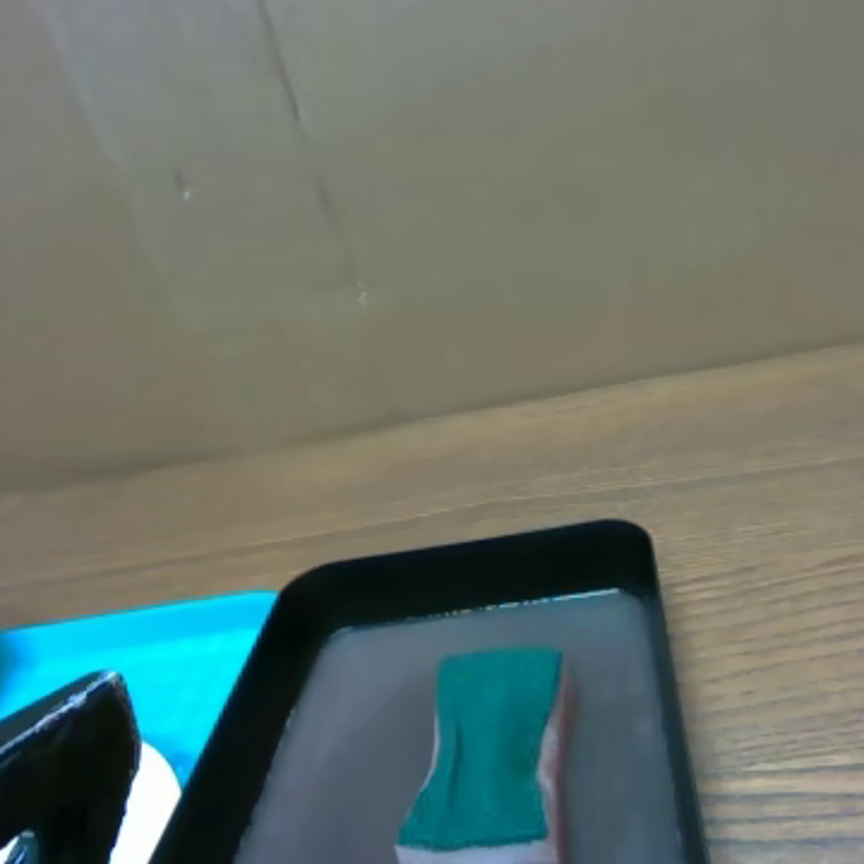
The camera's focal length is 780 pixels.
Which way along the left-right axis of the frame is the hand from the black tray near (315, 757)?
Right
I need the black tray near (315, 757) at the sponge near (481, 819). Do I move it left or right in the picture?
Right
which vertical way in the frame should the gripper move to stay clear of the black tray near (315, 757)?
Up
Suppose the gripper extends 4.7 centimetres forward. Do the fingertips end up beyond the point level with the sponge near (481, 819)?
No
